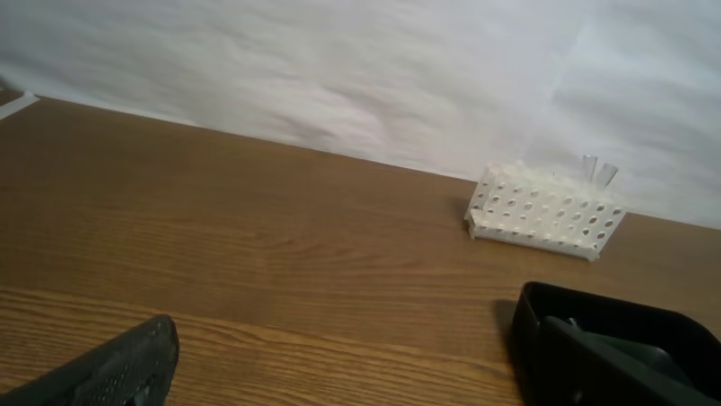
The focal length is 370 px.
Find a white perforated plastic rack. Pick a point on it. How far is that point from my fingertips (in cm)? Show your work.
Where the fingertips would meet: pixel (353, 339), depth ≈ 9.6 cm
White perforated plastic rack: pixel (534, 209), depth ≈ 46.2 cm
Forward = object depth - fingertip depth = 46.2 - 9.6 = 36.6 cm
Right of the fingertips ≈ 23.1 cm
Down from the fingertips ≈ -2.9 cm
Straight-line distance = √(forward² + right² + down²) = √(36.6² + 23.1² + (-2.9)²) = 43.4 cm
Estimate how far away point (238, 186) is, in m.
0.48
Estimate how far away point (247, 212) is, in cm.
43.8
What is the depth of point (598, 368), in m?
0.07
